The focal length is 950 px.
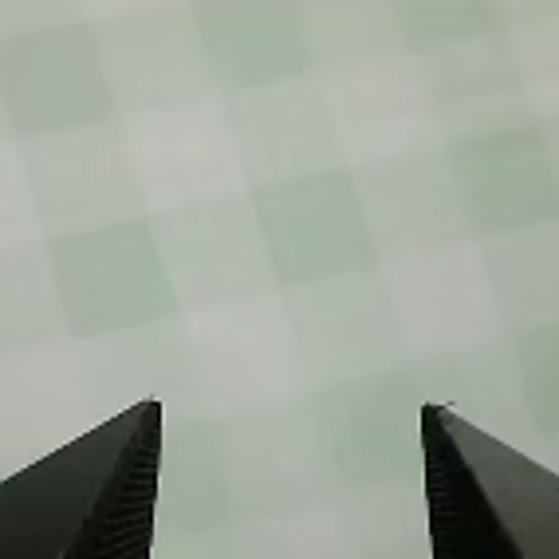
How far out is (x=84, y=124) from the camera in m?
0.347

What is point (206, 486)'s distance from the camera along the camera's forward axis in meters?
0.338

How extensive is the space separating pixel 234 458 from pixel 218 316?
0.051 metres

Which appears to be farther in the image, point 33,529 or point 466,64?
point 466,64

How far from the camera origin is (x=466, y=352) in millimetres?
350

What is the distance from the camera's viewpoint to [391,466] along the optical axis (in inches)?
13.54

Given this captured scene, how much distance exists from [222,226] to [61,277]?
61 millimetres

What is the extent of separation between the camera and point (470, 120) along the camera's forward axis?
0.359 metres

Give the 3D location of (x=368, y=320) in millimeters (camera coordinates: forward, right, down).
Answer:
(348, 33, 15)

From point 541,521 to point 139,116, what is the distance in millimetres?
289

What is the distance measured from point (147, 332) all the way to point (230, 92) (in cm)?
9.4

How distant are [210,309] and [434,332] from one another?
83 mm

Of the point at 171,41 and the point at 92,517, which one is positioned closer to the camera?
the point at 92,517

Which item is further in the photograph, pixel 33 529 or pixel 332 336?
pixel 332 336

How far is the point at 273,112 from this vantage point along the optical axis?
0.353 meters

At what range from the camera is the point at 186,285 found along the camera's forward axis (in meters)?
0.345

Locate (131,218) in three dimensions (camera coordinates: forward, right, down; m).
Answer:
(0.346, -0.054, -0.022)

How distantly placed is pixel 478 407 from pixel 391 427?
0.033 meters

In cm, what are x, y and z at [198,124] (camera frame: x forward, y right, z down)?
(35.1, -3.0, -5.7)

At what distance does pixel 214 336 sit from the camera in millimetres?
344

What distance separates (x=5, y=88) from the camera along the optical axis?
347mm
